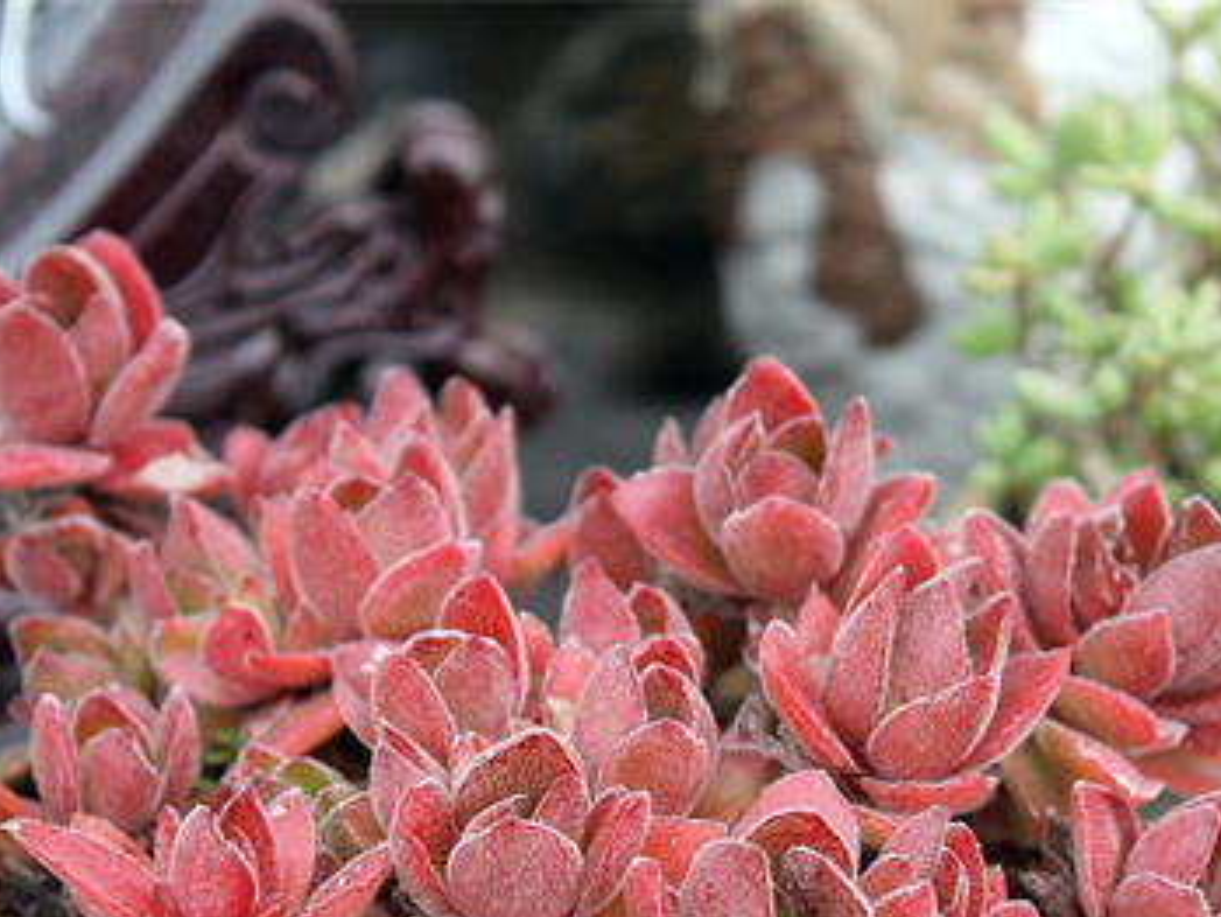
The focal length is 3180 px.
1. The red succulent plant located at [215, 887] — depth?
27.4 cm
2. Please tell me the depth of the point at [1208, 400] as seen from the camera.
44.0 cm
3. Tell me how much more distant the point at [15, 159] is than the point at [99, 582].
10.7 cm
4. What's the range from the camera to the point at [1110, 344]?
44.4 cm
5. Distance from the point at [1208, 400] to the red succulent plant located at [215, 887]?
20.5 cm
6. The point at [1110, 344] is how far from the point at [99, 582]?
16.3 cm
